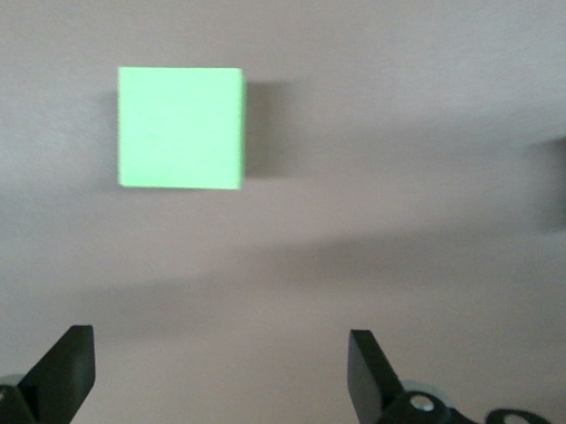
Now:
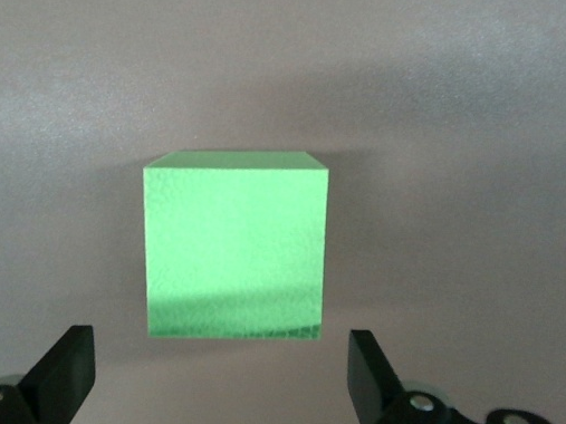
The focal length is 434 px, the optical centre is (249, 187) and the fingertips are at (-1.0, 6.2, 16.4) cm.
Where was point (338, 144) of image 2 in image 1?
[266, 77]
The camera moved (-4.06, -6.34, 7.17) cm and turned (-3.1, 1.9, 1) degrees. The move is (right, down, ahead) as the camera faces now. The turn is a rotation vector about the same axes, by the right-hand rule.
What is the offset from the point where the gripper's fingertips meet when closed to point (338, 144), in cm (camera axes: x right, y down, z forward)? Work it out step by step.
In image 1: (266, 77)
Lens distortion: small
Without the rotation = (266, 77) rotated by (3.1, -1.9, -1) degrees = (250, 52)
Disparity in y = 52 − 144 = -92 px
Pixels from centre = 52 − 187 = -135 px
Depth = (focal length × move down − pixels from centre × move ahead) ÷ disparity = (434 × (-6.34) − (-135) × 7.17) ÷ (-92) = (-2751.56 − (-967.95)) ÷ (-92) = -1783.61 ÷ (-92) = 19.4 cm
Right of the camera = (x − centre x) × depth ÷ focal length = (338 − 249) × 19.4 ÷ 434 = 4.0 cm
Down from the camera = (y − centre y) × depth ÷ focal length = (144 − 187) × 19.4 ÷ 434 = -1.9 cm
From the fingertips = (right, down, depth) − fingertips = (4.0, -1.9, 19.4) − (-1.0, 6.2, 16.4) = (5.0, -8.1, 3.0) cm
Is that point where the fingertips would close? no
